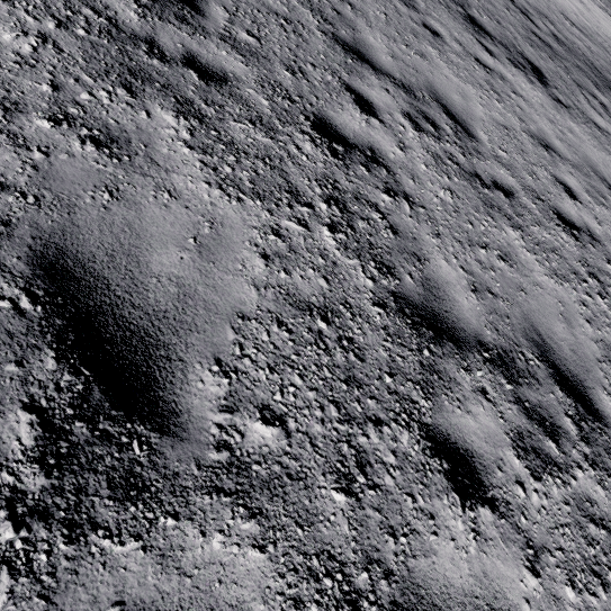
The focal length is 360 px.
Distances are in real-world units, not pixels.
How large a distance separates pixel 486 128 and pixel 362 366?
17.3 feet

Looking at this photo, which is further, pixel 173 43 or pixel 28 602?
pixel 173 43

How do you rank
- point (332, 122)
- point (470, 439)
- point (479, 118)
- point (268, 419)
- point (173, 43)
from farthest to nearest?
1. point (479, 118)
2. point (332, 122)
3. point (173, 43)
4. point (470, 439)
5. point (268, 419)

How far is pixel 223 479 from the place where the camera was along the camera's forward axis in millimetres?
1808

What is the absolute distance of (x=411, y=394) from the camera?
2645 mm

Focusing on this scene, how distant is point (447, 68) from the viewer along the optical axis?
6416 millimetres

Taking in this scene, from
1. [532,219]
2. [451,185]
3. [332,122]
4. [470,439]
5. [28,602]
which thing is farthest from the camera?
[532,219]

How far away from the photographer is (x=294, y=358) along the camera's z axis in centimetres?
233

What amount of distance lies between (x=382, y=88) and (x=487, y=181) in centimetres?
191

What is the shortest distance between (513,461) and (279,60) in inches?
178

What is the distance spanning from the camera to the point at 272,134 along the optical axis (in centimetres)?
334

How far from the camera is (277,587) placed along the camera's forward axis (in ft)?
5.57

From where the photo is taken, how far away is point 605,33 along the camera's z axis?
18.3 meters

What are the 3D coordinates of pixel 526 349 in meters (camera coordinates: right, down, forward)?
(2.17, 0.43, 3.59)

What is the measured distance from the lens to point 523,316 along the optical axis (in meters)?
3.84

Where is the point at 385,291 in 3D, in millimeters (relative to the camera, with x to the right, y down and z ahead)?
(667, -112, 3040)

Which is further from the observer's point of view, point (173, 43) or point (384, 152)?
point (384, 152)

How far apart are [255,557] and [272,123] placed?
3.40 meters

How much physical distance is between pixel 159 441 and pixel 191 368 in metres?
0.41

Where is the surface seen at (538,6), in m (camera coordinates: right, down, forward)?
(8.53, -10.98, 13.57)

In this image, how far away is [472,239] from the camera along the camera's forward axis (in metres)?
4.11

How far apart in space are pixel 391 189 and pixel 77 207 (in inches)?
114
